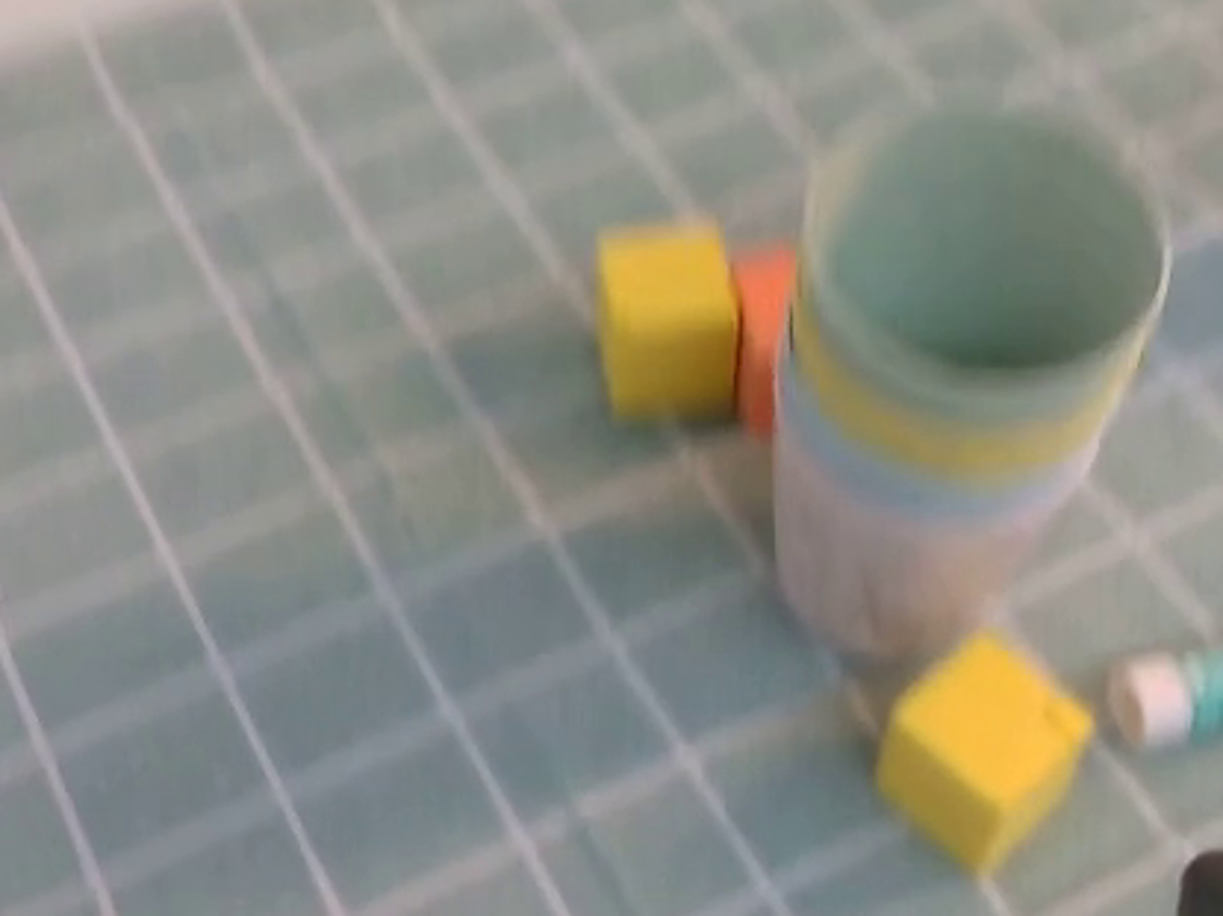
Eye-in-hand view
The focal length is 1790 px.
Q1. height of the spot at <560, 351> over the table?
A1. Approx. 0 mm

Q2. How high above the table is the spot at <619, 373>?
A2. Approx. 18 mm

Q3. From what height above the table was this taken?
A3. Approx. 406 mm

